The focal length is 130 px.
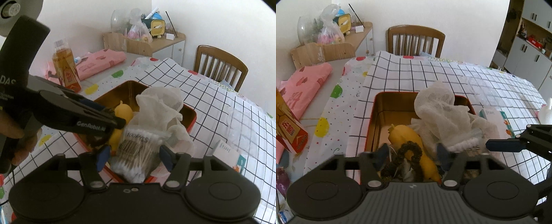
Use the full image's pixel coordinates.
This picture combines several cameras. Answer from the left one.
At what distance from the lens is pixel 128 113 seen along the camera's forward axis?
0.818 ft

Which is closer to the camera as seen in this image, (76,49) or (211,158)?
(211,158)

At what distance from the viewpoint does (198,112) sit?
310 mm

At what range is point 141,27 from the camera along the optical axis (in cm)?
59.1

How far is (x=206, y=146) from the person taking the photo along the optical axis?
241 millimetres

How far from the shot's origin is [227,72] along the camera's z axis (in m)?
0.776

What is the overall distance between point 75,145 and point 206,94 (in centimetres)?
39.3

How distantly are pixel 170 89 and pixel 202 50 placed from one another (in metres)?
0.878

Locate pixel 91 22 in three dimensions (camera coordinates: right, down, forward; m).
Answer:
(-0.253, -0.539, 0.550)

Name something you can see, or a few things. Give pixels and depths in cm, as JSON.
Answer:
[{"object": "small box", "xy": [228, 153], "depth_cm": 20.1}, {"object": "checked tablecloth", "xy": [224, 112], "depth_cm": 30.7}, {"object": "cotton swab bag", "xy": [136, 151], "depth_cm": 15.9}, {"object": "gauze", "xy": [160, 110], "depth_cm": 20.5}, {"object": "duck", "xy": [123, 110], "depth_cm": 24.9}]

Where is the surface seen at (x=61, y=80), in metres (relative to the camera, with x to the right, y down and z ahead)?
(-0.222, -0.111, 0.325)

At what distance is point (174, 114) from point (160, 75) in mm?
270

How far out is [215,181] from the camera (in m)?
0.052

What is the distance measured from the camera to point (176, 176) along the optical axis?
6.4cm

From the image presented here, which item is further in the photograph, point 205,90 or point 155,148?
point 205,90

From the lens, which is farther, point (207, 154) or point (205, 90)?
point (205, 90)

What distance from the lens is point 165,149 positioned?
0.118m

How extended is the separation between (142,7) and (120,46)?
568mm
